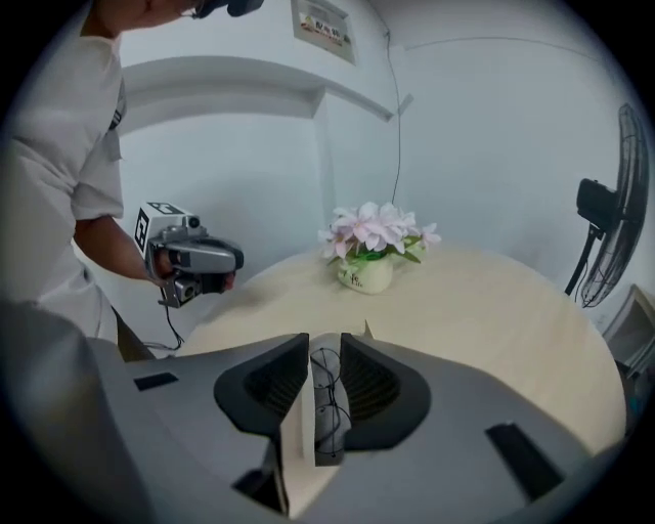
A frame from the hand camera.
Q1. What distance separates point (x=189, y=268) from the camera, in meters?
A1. 0.157 m.

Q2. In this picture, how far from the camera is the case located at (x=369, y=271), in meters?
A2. 0.302 m.

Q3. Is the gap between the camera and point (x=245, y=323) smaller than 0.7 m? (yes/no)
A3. Yes.

